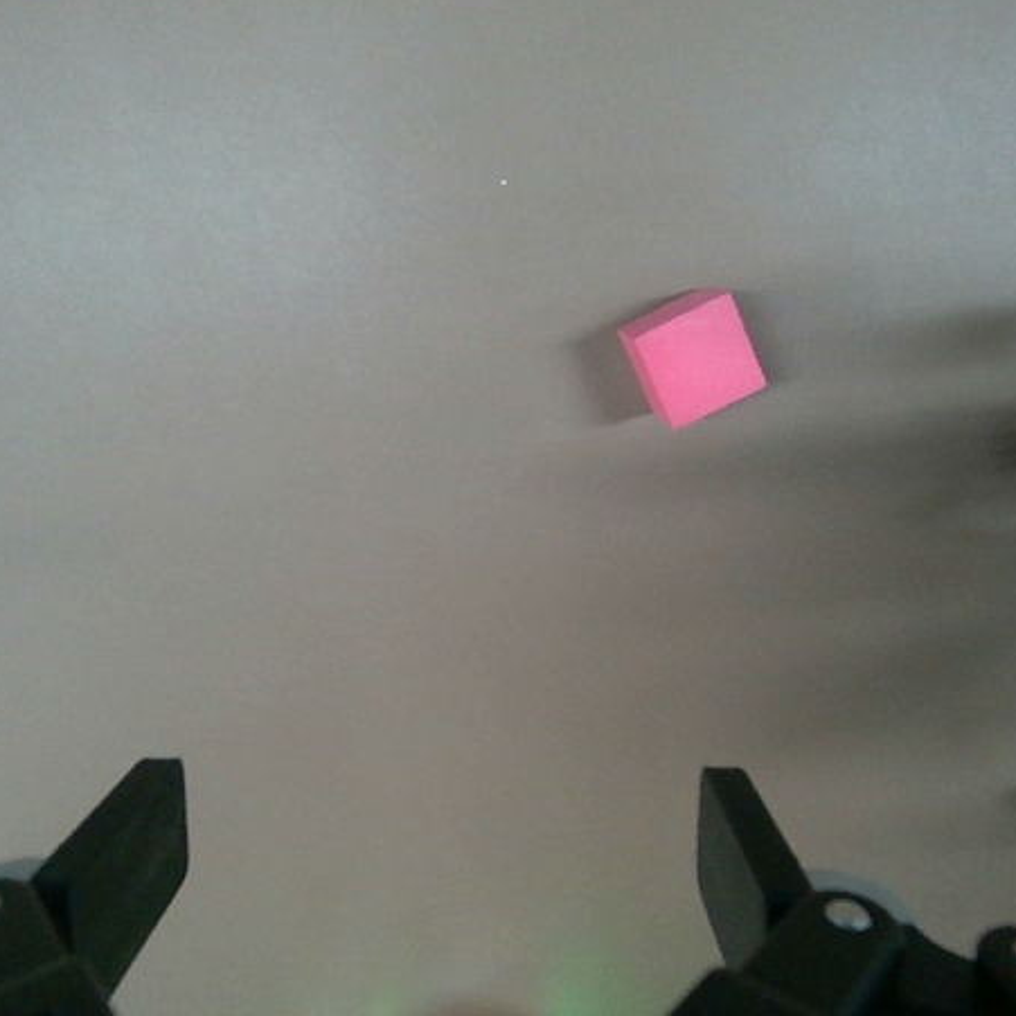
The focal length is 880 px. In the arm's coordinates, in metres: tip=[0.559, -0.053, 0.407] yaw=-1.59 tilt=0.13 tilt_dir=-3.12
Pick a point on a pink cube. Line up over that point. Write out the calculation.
Pink cube: at (688, 350)
Spot straight below the gripper: (477, 442)
Offset right in the image ≈ 0.122 m
Offset up in the image ≈ 0.060 m
Image right, in the arm's axes = (cos(yaw), sin(yaw)) = (cos(-1.59), sin(-1.59)) = (-0.019, -1.000)
Image up, in the arm's axes = (-sin(yaw), cos(yaw)) = (1.000, -0.019)
Move = offset right × image right + offset up × image up = 0.122 × (-0.019, -1.000) + 0.060 × (1.000, -0.019) = (0.058, -0.123) m
Target = tip + move = (0.559, -0.053) + (0.058, -0.123) = (0.617, -0.176) m
Distance to move = √(0.058² + (-0.123)²) = 0.136 m
Lined up before moving (within 0.02 m)? 0.136 ≥ 0.02, so no
